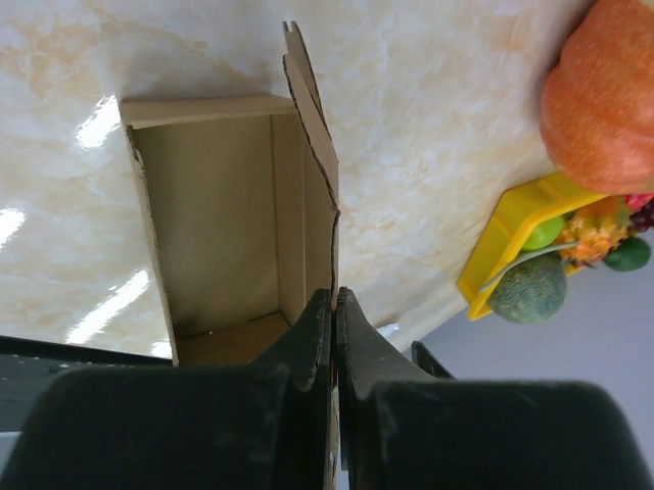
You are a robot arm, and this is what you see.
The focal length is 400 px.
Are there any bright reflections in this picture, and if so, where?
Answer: Yes, there are bright white glare streaks on the glossy surface at the left.
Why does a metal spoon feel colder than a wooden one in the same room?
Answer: Metal conducts heat away from your hand faster than wood does, so it feels colder even at the same temperature.
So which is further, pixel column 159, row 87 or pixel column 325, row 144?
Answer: Pixel column 159, row 87.
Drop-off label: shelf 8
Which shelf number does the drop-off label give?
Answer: Shelf 8
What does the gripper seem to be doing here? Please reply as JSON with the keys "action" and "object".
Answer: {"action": "gripping or moving a flap", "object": "open cardboard box"}
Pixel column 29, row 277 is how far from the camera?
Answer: 27.9 cm.
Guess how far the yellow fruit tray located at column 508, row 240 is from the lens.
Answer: 50.0 cm.
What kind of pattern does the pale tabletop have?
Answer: Marble-like veining
